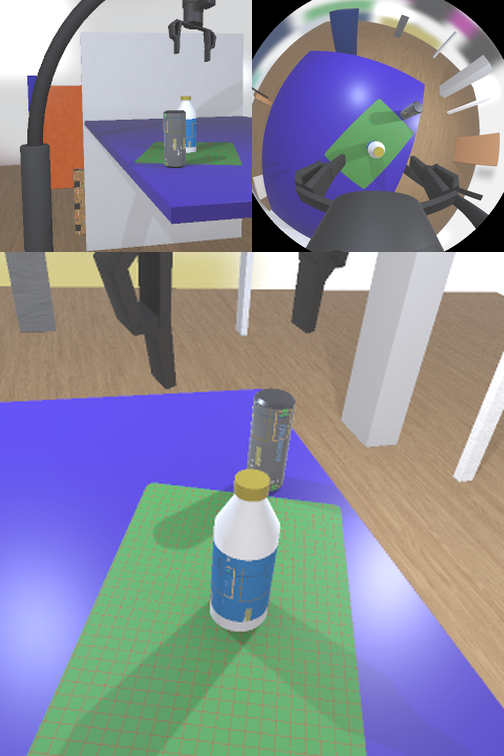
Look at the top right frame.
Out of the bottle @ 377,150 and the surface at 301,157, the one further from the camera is the surface at 301,157.
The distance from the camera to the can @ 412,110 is 34cm.
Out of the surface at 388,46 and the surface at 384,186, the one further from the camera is the surface at 388,46.
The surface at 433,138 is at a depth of 143cm.
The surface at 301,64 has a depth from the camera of 39cm.
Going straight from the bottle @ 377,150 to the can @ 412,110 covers 22cm.
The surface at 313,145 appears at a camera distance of 36cm.
